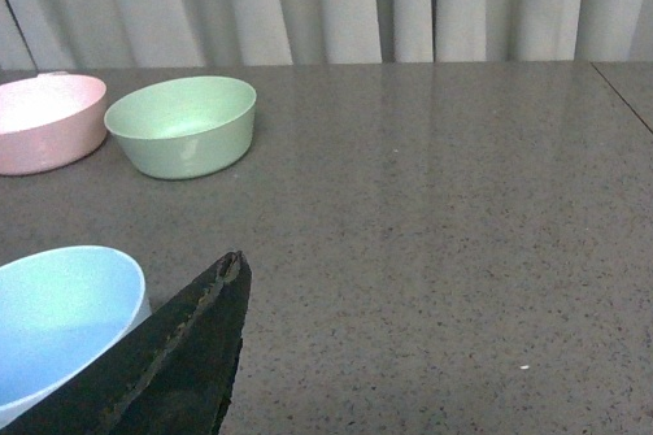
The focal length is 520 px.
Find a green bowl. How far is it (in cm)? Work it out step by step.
Pixel: (169, 146)
Endpoints: (117, 139), (254, 117)
Apparent size = √((254 - 117)² + (139 - 117)²) = 139 px
Real size ≈ 10.1 cm
Depth = focal length · real size / apparent size = 520 · 10.1 / 139 = 37.8 cm
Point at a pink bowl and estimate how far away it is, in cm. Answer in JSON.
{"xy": [30, 130], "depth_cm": 38.9}
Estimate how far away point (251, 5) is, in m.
0.60
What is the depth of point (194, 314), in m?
0.08
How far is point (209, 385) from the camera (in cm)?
8.2
